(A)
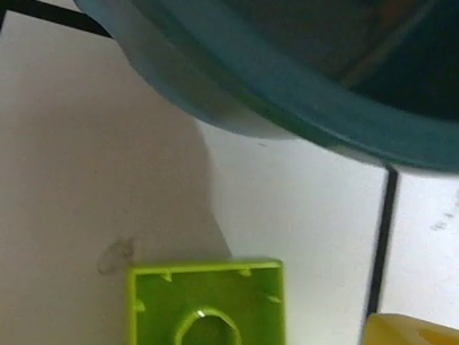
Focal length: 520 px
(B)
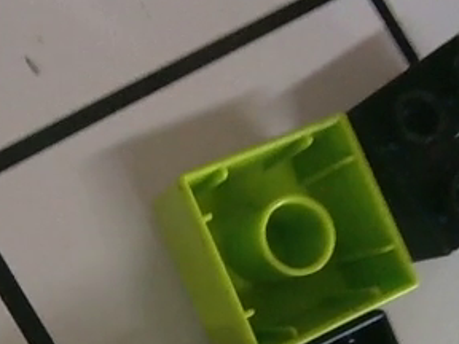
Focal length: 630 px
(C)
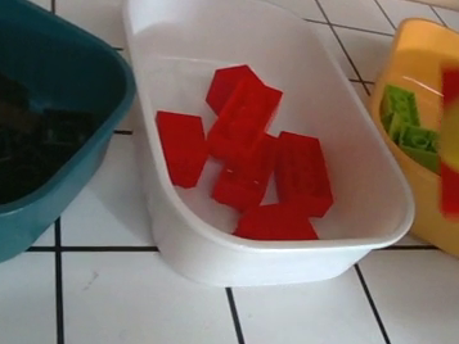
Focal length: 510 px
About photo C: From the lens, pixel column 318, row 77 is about forty-one centimetres away.
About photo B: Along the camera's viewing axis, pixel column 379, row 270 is eleven centimetres out.
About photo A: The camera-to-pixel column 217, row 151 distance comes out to twelve centimetres.
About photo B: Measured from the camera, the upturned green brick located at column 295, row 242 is eleven centimetres away.
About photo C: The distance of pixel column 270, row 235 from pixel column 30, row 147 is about fifteen centimetres.
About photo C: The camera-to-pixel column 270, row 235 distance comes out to thirty centimetres.
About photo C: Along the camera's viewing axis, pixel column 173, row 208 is twenty-five centimetres out.
